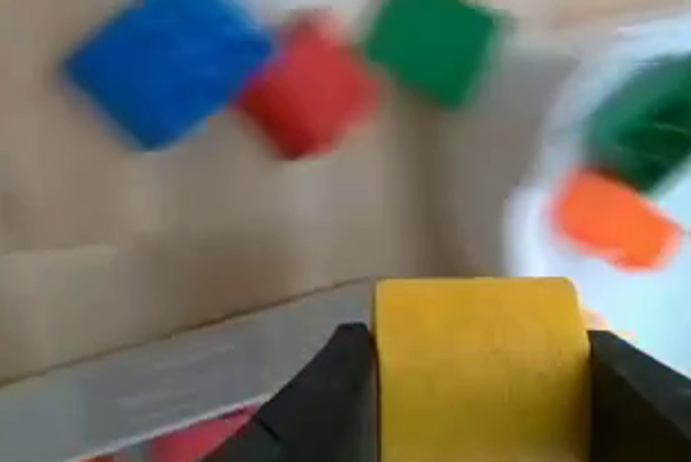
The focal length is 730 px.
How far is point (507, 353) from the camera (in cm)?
9.3
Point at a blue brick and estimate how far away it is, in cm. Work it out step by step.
Position in the image: (163, 65)
Opposite edges: (108, 113), (237, 4)
Span in the image = √((237 − 108)² + (113 − 4)²) = 169 px
True span ≈ 4.6 cm
Depth = focal length × true span ÷ span in the image = 730 × 4.6 ÷ 169 = 19.9 cm
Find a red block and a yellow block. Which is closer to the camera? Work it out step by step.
Red block: pixel (310, 94), depth ≈ 20.2 cm
Yellow block: pixel (484, 385), depth ≈ 9.1 cm
Comparison: 9.1 < 20.2
Closer to the camera: yellow block
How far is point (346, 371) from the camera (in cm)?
8.9
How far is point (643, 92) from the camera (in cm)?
23.5
